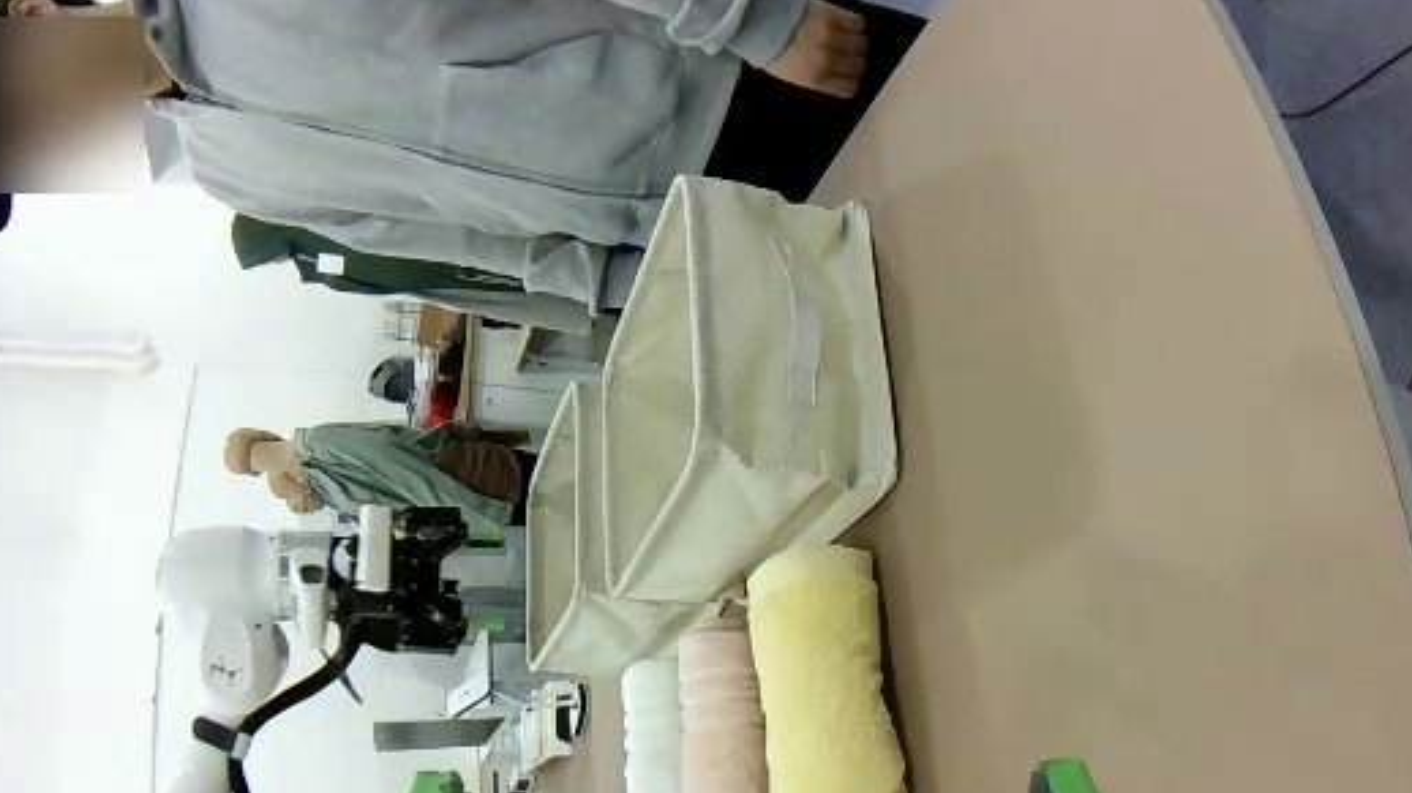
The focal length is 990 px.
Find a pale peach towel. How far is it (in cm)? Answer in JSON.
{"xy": [720, 690], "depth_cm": 71.9}
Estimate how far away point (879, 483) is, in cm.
58.9
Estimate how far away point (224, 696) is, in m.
0.837
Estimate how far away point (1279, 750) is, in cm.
31.9
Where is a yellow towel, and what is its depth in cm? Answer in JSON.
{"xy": [835, 761], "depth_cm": 53.8}
